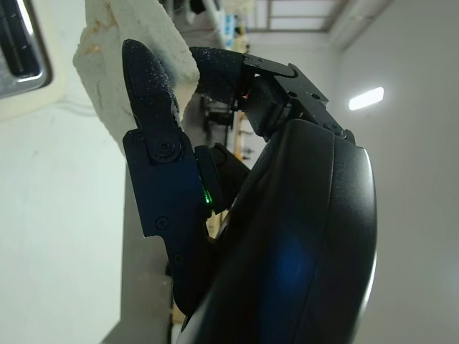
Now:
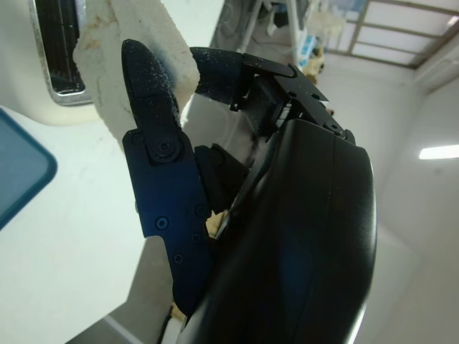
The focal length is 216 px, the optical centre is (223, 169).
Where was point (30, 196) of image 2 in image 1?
out of view
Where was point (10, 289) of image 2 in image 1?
out of view
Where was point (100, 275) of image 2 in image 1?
[82, 303]
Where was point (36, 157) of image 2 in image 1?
out of view
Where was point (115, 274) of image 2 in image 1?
[100, 298]
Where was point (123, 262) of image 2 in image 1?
[105, 282]
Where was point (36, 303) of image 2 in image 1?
out of view
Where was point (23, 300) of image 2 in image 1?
out of view
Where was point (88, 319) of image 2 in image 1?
out of view
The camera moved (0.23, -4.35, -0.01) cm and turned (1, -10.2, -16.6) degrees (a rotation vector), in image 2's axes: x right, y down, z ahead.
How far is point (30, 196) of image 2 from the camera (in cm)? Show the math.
In image 1: out of view, so can't triangulate
Estimated depth: about 33.2 cm
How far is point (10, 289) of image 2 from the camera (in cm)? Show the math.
In image 1: out of view, so can't triangulate
Estimated depth: about 35.8 cm
